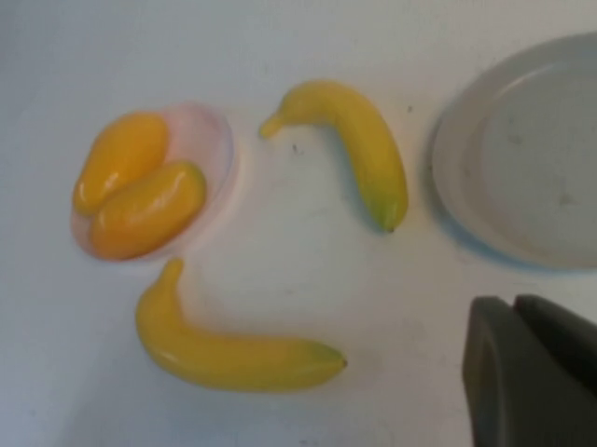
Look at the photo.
Operator: What's the overall length of the fruit seen at (129,148)?
A: 18 centimetres
B: 11 centimetres
Robot: B
Operator: How far is it from the yellow skin seen at (203,358) over to the grey plate seen at (515,151)?
A: 56 centimetres
B: 26 centimetres
Robot: B
Operator: hey which is further back, the fruit seen at (129,148) or the grey plate seen at (515,151)
A: the fruit
B: the grey plate
Robot: A
